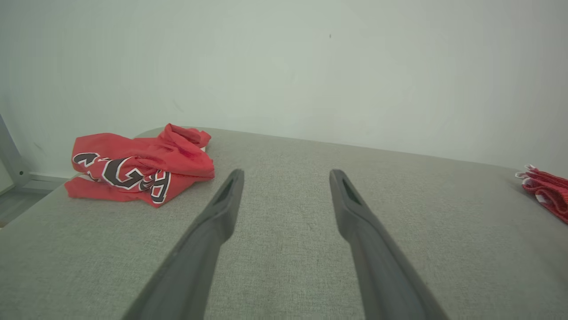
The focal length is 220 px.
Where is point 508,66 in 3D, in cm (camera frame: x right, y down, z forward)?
(62.7, -24.3, 56.6)

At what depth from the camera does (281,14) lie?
502 mm

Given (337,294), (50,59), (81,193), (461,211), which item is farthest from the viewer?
(50,59)

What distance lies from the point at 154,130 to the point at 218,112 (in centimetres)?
16.8

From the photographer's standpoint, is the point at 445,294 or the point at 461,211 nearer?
the point at 445,294

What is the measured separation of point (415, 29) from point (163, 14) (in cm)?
60.9

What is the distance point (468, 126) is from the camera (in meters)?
0.639

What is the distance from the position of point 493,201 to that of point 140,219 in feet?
1.736

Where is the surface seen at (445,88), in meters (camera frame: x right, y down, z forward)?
(0.452, -0.180, 0.589)

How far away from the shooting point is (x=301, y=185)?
31.5cm

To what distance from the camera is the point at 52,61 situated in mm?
518

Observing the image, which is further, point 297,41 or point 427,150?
point 427,150

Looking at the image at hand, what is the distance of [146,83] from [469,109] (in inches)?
35.84

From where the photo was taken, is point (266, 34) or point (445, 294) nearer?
point (445, 294)

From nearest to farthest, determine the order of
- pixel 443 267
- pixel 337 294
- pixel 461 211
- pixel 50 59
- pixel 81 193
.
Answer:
pixel 337 294, pixel 443 267, pixel 81 193, pixel 461 211, pixel 50 59

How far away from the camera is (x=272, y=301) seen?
0.608 feet

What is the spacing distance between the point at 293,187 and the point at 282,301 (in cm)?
14.6

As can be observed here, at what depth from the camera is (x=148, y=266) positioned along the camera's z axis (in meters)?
0.195

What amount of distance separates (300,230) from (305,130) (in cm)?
41.4

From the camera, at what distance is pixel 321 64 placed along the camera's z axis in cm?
55.2

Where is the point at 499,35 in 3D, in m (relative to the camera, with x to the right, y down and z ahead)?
(0.569, -0.309, 0.532)

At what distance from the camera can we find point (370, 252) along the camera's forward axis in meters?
0.065

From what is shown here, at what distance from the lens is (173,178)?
252mm
